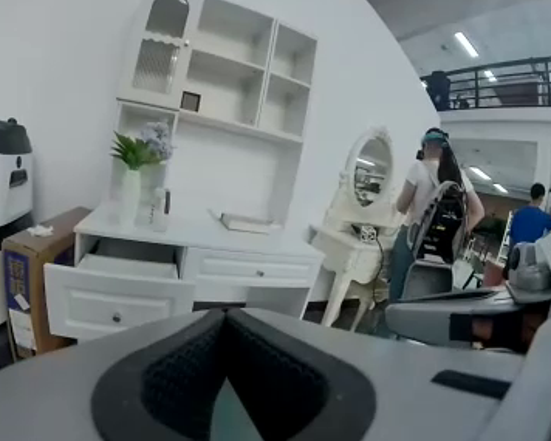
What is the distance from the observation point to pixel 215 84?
3.847 feet

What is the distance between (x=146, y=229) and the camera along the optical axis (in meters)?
0.754

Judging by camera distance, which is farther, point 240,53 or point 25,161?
point 240,53

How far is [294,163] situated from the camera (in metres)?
1.319

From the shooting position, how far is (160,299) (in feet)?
1.732

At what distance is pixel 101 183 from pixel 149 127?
0.633 metres

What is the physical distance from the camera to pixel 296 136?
1232 millimetres

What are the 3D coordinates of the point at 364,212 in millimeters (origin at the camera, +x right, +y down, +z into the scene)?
(710, -55, 1884)

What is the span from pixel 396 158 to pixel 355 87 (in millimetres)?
755

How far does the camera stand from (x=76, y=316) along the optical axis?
0.438m

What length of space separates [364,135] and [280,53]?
0.876 m

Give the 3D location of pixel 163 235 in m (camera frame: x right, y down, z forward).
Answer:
(-0.385, 0.060, 0.748)

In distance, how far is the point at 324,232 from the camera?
162.0cm

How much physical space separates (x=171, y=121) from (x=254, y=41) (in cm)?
75.8

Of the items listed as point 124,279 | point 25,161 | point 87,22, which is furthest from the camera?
point 87,22

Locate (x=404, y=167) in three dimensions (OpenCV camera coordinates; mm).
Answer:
(1214, -462, 2106)

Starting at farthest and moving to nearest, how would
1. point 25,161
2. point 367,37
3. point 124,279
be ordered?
point 367,37
point 25,161
point 124,279

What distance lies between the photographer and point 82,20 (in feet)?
2.320

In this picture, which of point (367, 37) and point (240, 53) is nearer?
point (240, 53)

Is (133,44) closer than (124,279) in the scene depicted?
No

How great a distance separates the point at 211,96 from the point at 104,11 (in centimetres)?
80.5

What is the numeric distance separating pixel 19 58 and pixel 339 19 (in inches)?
85.12

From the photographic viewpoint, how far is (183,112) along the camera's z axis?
940 mm
